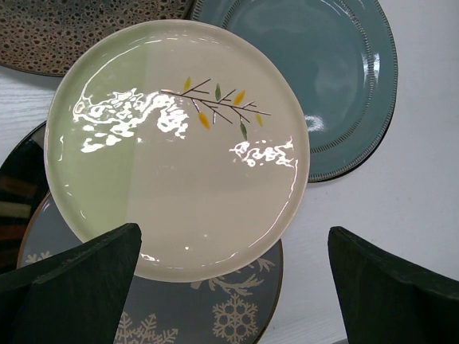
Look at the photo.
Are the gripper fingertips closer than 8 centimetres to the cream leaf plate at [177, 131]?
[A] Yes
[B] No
[B]
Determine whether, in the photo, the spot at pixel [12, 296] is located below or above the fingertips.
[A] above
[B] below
[B]
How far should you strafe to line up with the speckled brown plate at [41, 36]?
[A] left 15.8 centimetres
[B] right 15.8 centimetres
[A]
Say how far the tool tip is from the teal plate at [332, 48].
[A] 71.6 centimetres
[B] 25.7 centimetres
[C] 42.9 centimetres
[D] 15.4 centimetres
[B]
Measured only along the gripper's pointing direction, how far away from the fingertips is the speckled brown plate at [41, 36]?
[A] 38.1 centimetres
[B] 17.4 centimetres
[B]
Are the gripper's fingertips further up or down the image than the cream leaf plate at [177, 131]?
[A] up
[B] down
[B]
